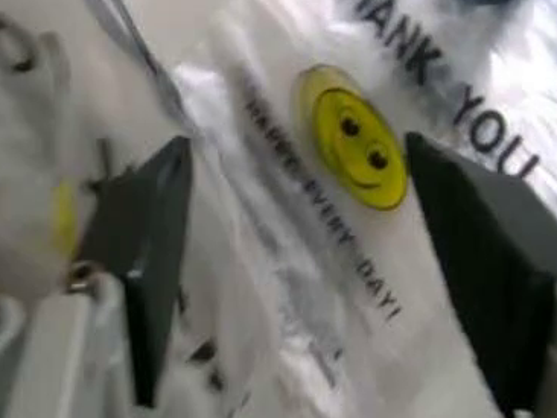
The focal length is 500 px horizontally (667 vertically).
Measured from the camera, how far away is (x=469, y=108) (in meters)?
0.438

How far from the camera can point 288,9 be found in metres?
0.502

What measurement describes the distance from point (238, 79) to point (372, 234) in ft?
0.601

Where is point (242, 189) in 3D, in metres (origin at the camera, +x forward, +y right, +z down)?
(0.512, -0.038, -0.016)

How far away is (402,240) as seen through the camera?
456mm

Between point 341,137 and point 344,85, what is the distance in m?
0.038

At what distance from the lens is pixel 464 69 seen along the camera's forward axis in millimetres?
442

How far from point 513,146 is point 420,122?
0.078 m

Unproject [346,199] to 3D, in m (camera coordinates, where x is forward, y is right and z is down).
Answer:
(0.483, 0.065, -0.007)

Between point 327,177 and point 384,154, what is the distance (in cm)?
5.6

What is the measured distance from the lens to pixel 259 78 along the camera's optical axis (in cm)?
51.0

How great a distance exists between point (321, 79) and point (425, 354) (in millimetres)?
212

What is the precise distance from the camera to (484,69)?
436mm

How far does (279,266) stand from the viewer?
50.0 centimetres

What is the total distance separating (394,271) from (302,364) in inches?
4.31

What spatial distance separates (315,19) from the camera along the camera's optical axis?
492 millimetres

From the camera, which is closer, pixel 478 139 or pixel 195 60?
pixel 478 139

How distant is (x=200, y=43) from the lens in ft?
1.744

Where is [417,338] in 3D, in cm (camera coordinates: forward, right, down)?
(43.4, 11.8, 8.2)
